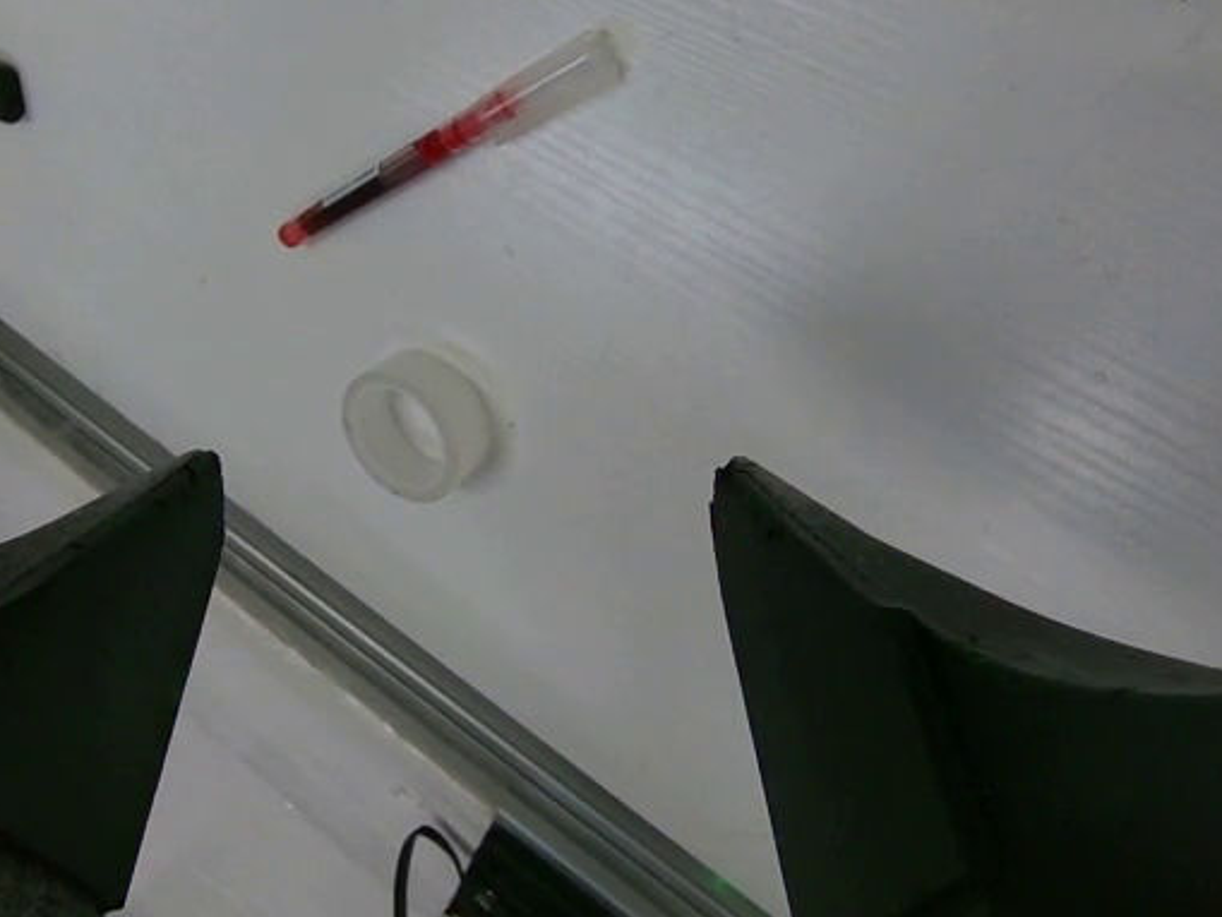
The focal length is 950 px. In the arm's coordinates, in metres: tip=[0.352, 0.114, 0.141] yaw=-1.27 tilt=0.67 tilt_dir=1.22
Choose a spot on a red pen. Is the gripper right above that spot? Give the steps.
Red pen: at (447, 140)
Going straight down, the gripper lands at: (743, 238)
Offset right in the image ~ -0.088 m
Offset up in the image ~ 0.015 m
Image right, in the arm's axes = (cos(yaw), sin(yaw)) = (cos(-1.27), sin(-1.27)) = (0.296, -0.955)
Image up, in the arm's axes = (-sin(yaw), cos(yaw)) = (0.955, 0.296)
Move = offset right * image right + offset up * image up = -0.088 * (0.296, -0.955) + 0.015 * (0.955, 0.296) = (-0.012, 0.088) m
New position = tip + move = (0.352, 0.114) + (-0.012, 0.088) = (0.340, 0.202) m
Length of the move = sqrt((-0.012)**2 + 0.088**2) = 0.089 m
Lined up (within 0.02 m)? 0.089 >= 0.02, so no
